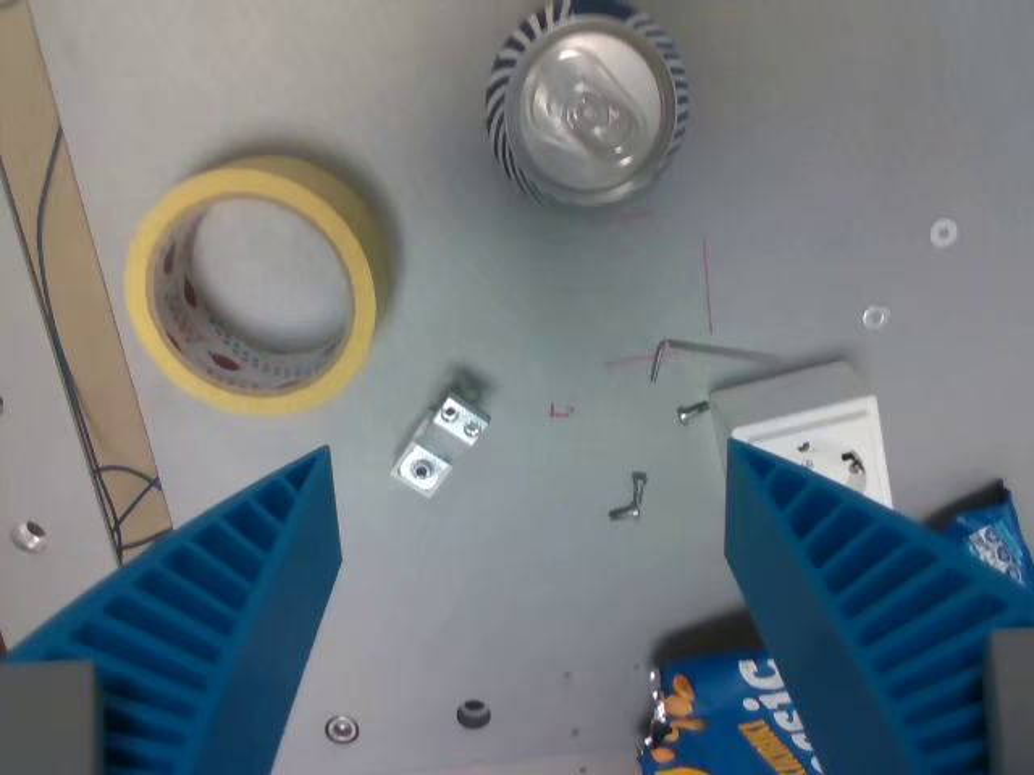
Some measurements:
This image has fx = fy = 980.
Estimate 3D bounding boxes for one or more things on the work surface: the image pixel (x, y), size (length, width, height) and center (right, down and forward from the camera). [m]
yellow tape roll: [188, 341], [0.100, 0.096, 0.050], [-0.104, -0.045, 0.413] m

